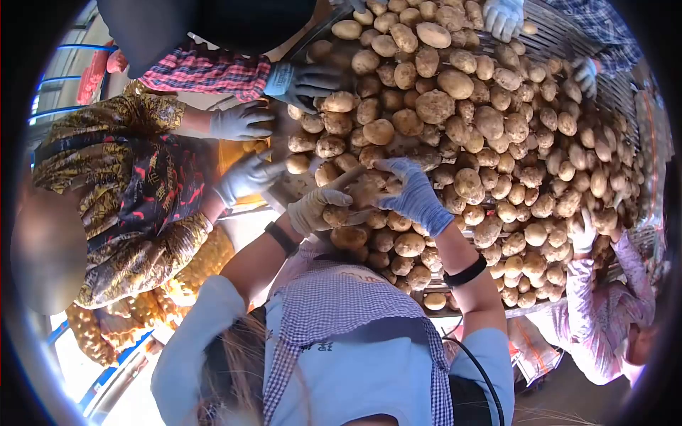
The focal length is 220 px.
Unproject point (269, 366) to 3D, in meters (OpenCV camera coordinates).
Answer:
(-0.068, 0.131, 0.142)

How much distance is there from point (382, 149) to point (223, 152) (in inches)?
18.86

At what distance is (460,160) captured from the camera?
427 millimetres

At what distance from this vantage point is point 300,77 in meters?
0.37

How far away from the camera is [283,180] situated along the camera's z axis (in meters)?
0.56

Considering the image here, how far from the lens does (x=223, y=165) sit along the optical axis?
22.88 inches

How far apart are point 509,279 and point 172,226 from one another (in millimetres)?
886

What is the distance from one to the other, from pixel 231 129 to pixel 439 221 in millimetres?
483

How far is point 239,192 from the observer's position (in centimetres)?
47.9

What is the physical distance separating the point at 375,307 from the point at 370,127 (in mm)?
327

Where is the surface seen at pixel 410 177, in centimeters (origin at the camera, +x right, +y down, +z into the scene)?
(9.9, -5.5, 33.9)

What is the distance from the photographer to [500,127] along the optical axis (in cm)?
34.5

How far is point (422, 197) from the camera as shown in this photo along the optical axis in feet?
1.09

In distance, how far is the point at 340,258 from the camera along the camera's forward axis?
1.665ft

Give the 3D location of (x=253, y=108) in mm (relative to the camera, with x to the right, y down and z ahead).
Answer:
(-233, -252, 455)

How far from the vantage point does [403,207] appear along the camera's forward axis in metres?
0.34

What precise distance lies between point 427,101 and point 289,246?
14.59 inches

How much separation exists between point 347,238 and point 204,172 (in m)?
0.59
